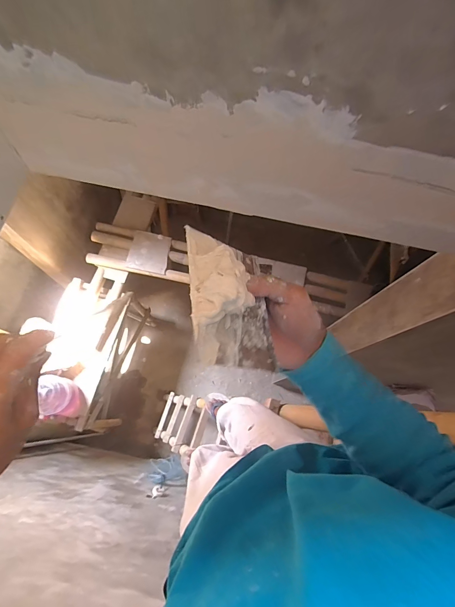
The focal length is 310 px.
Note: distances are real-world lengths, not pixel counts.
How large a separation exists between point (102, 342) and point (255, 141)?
2.66 metres

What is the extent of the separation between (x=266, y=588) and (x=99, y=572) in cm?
119.4

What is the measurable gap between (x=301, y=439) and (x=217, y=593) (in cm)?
38.7

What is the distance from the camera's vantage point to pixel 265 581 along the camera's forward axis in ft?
0.81

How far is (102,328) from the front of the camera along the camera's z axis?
2.75 meters

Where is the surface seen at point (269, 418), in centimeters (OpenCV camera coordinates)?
(10.5, 28.9, 77.4)

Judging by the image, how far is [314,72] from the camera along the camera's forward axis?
33.0cm

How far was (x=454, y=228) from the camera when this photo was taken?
21.25 inches

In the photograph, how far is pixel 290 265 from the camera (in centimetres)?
287.3

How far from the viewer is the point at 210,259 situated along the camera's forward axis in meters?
0.25

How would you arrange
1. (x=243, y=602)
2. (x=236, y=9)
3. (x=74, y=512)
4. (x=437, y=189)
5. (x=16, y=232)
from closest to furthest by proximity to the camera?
(x=243, y=602) → (x=236, y=9) → (x=437, y=189) → (x=74, y=512) → (x=16, y=232)

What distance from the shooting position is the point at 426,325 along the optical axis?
1109mm

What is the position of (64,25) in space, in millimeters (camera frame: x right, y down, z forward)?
(-177, -302, 335)

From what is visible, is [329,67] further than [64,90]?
No

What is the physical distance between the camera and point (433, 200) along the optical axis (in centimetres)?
47.2

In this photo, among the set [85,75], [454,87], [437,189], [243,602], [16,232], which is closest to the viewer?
[243,602]

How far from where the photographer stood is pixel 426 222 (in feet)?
1.75

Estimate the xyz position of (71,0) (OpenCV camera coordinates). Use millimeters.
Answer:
(-158, -306, 312)

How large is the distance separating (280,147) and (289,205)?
129 millimetres

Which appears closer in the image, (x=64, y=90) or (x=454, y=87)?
(x=454, y=87)

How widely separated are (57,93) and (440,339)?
131.0 centimetres

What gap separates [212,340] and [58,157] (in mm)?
514
